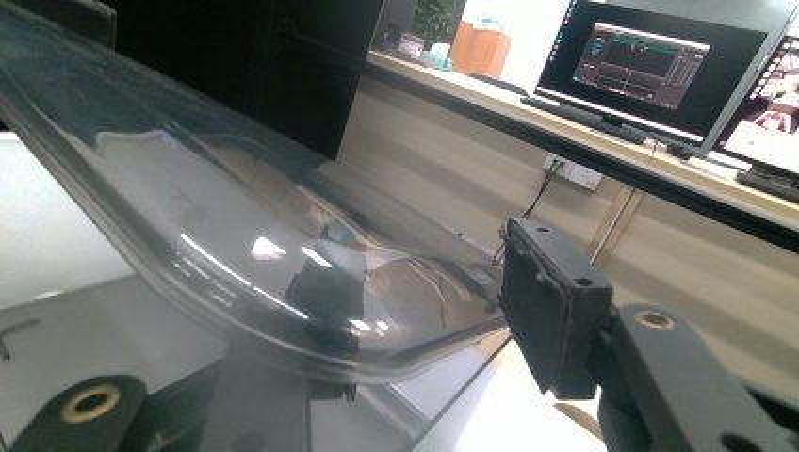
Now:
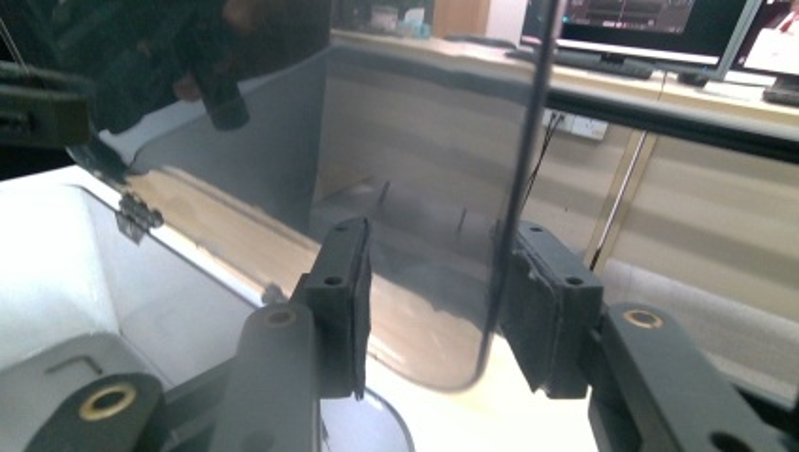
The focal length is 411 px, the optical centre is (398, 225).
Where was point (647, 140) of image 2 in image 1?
[633, 197]
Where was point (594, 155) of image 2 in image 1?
[585, 203]
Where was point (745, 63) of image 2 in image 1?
[725, 145]
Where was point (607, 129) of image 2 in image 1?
[600, 181]
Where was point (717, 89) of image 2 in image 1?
[698, 164]
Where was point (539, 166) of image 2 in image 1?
[535, 205]
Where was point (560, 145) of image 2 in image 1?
[557, 189]
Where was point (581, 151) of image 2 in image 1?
[574, 197]
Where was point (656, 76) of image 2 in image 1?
[648, 143]
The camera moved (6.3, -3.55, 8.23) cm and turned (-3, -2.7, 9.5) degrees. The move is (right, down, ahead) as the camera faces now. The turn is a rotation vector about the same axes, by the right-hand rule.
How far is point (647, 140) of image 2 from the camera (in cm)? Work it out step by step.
Same point in image 1: (633, 197)
Lens distortion: small
Corrected for the turn = (633, 197) rotated by (3, 2.7, -9.5) degrees = (651, 133)
Shift in y = 133 - 140 = -7 px, too small to triangulate
Estimated depth ≈ 107.7 cm
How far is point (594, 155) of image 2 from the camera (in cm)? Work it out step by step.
Same point in image 1: (585, 203)
Lens distortion: small
Corrected for the turn = (585, 203) rotated by (3, 2.7, -9.5) degrees = (602, 148)
Shift in x = 602 - 594 = 8 px, too small to triangulate
Estimated depth ≈ 114.6 cm
